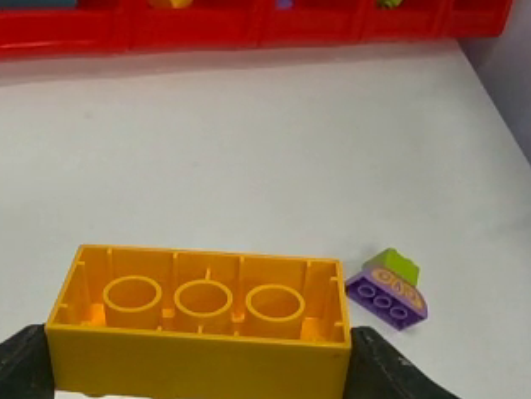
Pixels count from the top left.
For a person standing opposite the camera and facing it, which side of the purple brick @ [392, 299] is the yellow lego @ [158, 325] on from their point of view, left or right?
right

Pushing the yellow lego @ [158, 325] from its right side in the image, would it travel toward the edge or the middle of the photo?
the edge

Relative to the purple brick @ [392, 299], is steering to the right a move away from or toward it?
toward

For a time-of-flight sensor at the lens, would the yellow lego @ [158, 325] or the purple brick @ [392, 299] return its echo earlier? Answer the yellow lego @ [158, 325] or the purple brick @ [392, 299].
the yellow lego

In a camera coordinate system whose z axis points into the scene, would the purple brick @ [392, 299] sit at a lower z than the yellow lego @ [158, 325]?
no

